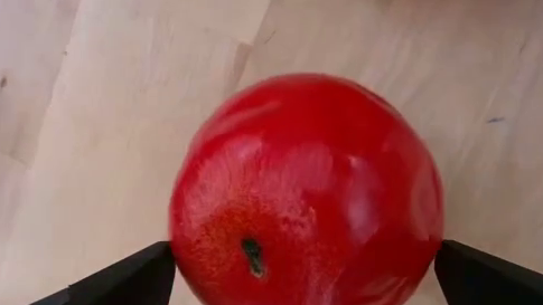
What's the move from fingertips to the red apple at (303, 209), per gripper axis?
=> In the tool frame, the red apple at (303, 209) is offset from the fingertips by 2mm left, 23mm up and 18mm back.
